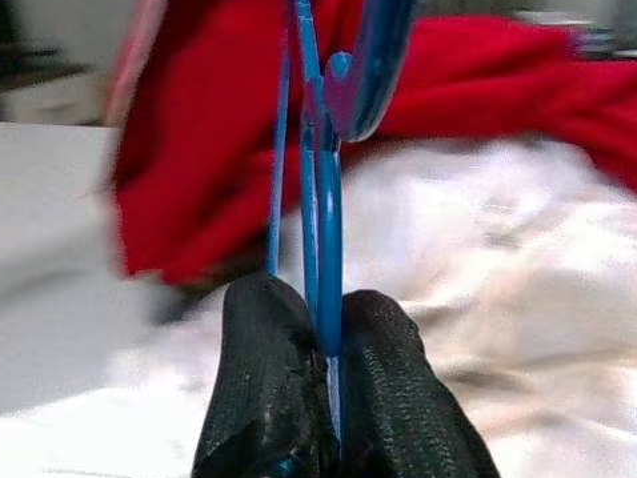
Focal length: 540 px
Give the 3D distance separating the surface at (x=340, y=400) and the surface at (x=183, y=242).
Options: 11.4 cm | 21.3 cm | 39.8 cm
21.3 cm

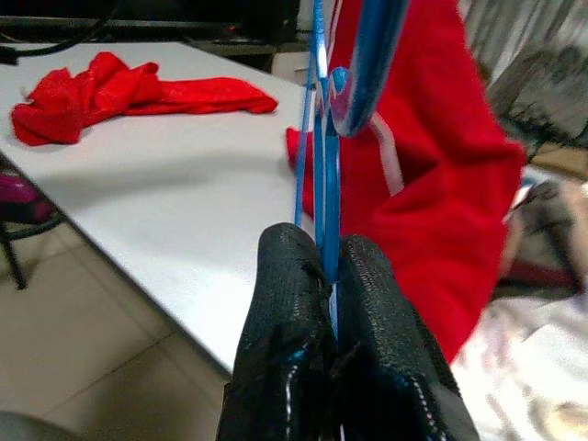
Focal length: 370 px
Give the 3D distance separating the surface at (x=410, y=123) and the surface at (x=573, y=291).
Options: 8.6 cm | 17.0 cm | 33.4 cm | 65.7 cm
17.0 cm

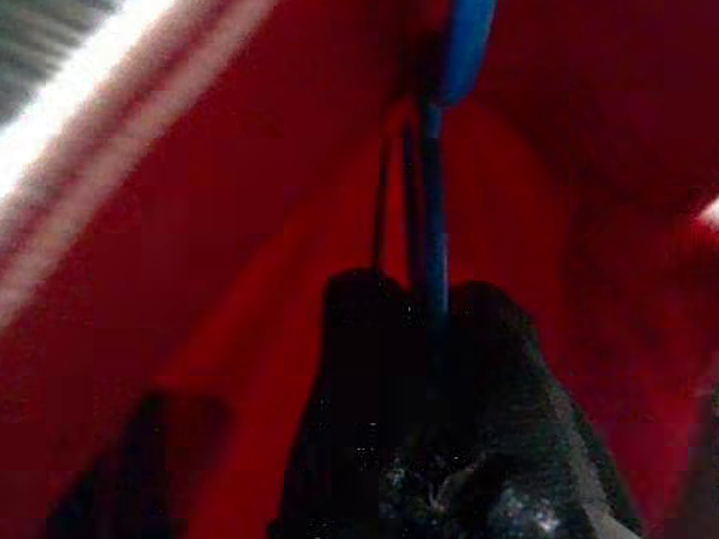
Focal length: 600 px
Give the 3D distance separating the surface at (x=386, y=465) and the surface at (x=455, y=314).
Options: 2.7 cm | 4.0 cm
2.7 cm

